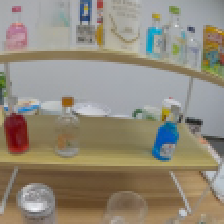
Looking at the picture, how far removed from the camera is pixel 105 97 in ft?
7.20

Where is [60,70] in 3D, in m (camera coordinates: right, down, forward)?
(-0.562, -0.489, 1.977)

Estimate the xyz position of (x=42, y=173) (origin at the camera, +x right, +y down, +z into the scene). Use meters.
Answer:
(-0.189, 0.167, 0.444)

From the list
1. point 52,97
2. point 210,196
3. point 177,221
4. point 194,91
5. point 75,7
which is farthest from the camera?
point 194,91

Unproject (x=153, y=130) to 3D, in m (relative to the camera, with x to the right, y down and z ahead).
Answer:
(0.100, 0.041, 0.428)

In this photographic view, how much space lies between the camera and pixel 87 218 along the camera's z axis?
33.4 centimetres

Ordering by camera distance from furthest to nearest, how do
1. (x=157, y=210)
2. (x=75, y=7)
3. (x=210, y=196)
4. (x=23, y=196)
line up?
1. (x=75, y=7)
2. (x=210, y=196)
3. (x=157, y=210)
4. (x=23, y=196)

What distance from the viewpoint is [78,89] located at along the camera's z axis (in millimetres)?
2100

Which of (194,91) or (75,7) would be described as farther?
(194,91)

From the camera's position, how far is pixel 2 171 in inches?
16.45

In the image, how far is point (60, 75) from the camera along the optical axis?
6.552ft

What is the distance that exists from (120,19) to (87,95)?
1.96m

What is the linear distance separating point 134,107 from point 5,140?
6.791 feet

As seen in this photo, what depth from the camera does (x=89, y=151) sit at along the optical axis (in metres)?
0.31

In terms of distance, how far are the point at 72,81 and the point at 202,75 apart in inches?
75.75

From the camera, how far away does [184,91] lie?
2329mm

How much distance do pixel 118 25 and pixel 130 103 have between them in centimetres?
207.2

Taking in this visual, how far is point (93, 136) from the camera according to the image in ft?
1.18

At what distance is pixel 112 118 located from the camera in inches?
18.17

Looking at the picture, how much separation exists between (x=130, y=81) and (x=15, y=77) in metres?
1.37

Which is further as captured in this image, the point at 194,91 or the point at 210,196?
the point at 194,91

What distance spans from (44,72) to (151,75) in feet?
4.16

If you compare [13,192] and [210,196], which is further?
[210,196]
